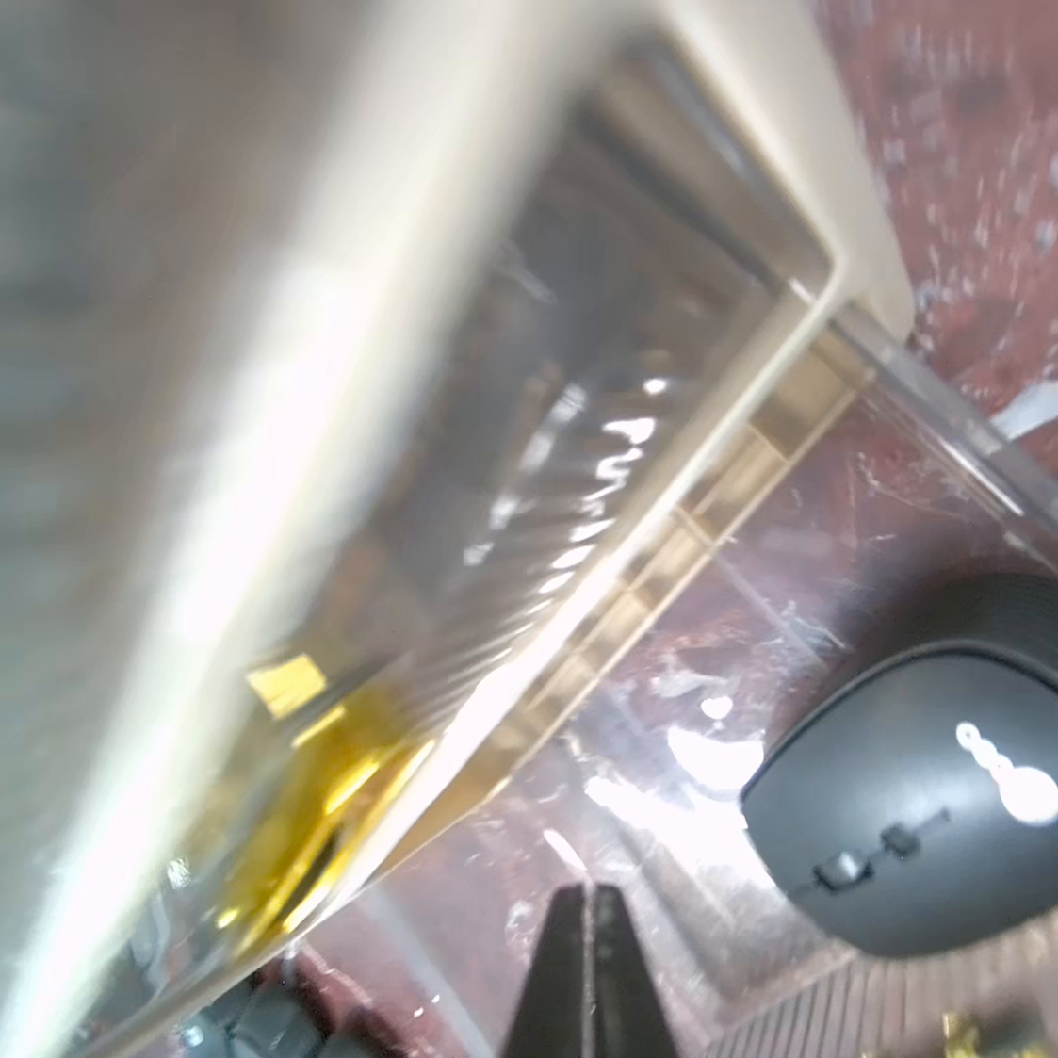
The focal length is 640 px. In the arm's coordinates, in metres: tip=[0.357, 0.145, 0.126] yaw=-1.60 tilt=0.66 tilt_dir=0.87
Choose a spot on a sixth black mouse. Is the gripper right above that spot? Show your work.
Sixth black mouse: at (967, 773)
Spot straight below the gripper: (780, 713)
Offset right in the picture ≈ 0.049 m
Offset up in the picture ≈ 0.008 m (measured in the arm's xy plane; from this camera angle, the point appears below the landing spot)
Picture right, in the arm's axes = (cos(yaw), sin(yaw)) = (cos(-1.60), sin(-1.60)) = (-0.029, -1.000)
Picture up, in the arm's axes = (-sin(yaw), cos(yaw)) = (1.000, -0.029)
Move = offset right · picture right + offset up · picture up = 0.049 · (-0.029, -1.000) + 0.008 · (1.000, -0.029) = (0.007, -0.049) m
Target = tip + move = (0.357, 0.145) + (0.007, -0.049) = (0.364, 0.096) m
Distance to move = √(0.007² + (-0.049)²) = 0.049 m
Lined up (within 0.02 m)? 0.049 ≥ 0.02, so no
